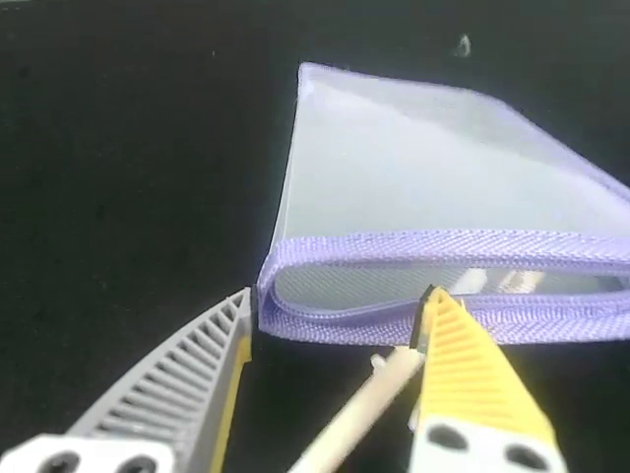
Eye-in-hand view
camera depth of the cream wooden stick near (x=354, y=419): 7.3 inches.
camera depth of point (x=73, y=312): 8.6 inches.
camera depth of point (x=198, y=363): 4.0 inches.
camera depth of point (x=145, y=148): 11.1 inches.
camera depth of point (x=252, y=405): 7.8 inches.
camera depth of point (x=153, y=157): 11.0 inches.
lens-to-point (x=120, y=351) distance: 8.2 inches.
